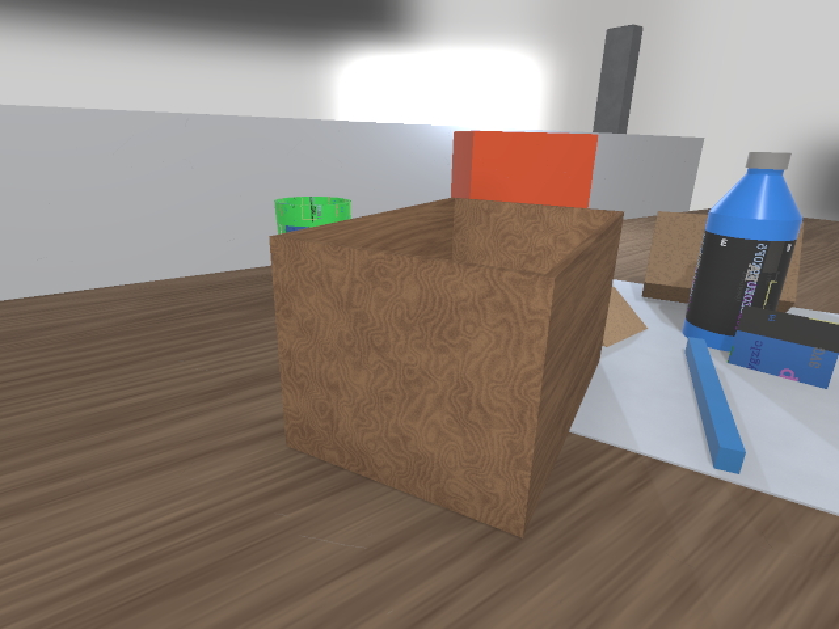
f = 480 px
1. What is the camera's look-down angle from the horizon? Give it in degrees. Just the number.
20
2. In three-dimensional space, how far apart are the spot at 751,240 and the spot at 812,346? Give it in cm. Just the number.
10
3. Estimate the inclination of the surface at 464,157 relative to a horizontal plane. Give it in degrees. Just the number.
90
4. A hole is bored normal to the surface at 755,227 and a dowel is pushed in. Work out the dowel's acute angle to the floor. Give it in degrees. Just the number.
0
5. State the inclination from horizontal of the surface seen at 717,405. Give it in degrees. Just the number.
0
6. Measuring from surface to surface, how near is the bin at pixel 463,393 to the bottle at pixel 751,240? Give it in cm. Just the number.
11
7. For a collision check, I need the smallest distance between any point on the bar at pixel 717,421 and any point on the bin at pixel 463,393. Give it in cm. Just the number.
7
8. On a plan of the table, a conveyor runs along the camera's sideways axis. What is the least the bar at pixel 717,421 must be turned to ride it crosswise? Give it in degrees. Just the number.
22
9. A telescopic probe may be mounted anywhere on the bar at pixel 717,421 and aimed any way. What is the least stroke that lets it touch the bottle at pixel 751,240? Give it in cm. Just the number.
2
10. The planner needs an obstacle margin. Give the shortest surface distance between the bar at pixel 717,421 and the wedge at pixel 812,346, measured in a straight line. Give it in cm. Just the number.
2
